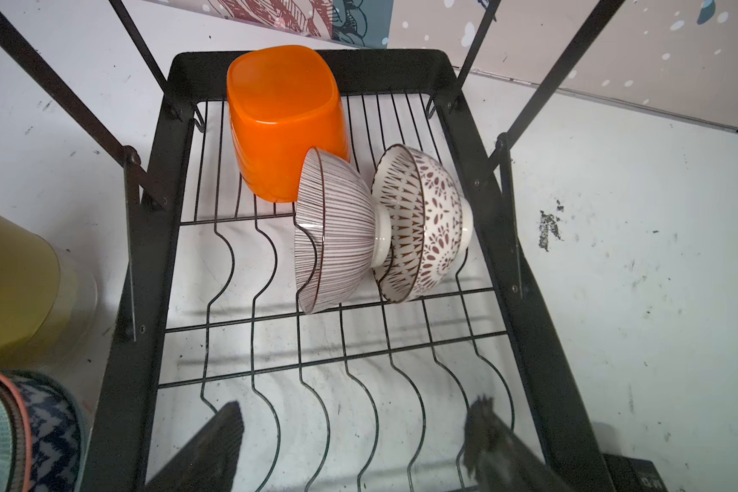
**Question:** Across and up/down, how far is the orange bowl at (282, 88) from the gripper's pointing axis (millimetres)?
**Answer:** 54 millimetres to the left, 93 millimetres up

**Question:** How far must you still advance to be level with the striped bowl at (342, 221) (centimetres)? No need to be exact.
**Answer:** 10 centimetres

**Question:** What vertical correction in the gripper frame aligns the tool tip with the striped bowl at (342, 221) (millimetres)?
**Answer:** 25 millimetres up

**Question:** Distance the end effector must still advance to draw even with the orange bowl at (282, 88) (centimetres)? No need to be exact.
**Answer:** 19 centimetres

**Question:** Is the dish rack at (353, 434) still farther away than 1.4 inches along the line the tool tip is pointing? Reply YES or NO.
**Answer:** YES

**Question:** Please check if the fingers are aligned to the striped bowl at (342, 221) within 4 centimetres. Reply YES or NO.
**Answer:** YES

